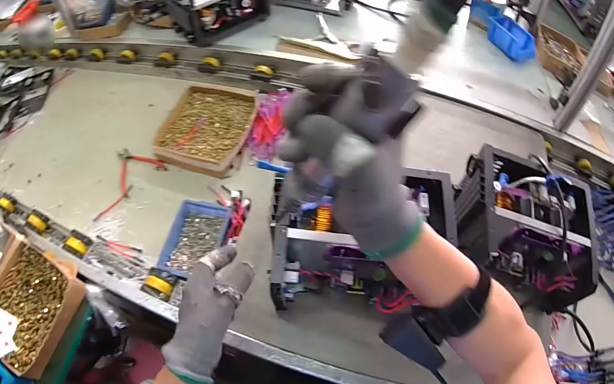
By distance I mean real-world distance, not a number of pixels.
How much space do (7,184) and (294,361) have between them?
2.908ft

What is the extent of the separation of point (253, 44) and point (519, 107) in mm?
698

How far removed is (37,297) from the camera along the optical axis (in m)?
0.452

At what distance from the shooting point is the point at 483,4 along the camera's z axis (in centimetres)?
85.4

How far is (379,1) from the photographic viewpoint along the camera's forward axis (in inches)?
36.88

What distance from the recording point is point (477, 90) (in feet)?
2.526

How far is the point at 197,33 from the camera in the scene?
761 mm

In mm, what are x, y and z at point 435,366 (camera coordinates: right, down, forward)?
(127, 162, 283)

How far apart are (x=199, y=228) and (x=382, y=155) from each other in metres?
0.501

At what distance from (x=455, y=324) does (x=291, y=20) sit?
0.860m

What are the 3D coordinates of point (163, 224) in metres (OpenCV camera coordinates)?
(-0.288, 0.066, 0.656)

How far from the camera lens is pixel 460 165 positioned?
627 millimetres

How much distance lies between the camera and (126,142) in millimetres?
762

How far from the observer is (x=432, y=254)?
0.257 m

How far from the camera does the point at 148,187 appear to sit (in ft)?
2.307

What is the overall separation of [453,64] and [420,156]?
0.375 m

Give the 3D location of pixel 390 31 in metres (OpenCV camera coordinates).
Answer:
(0.250, -0.447, 0.889)

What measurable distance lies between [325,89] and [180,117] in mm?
633
